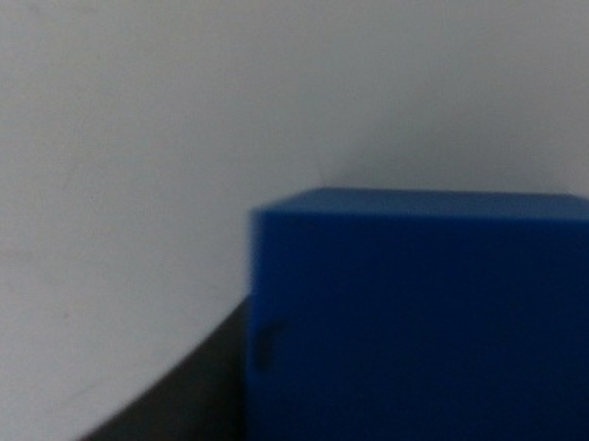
Up or down in my own frame, to aim at the blue cube @ (454, 306)?
A. up B. down
A.
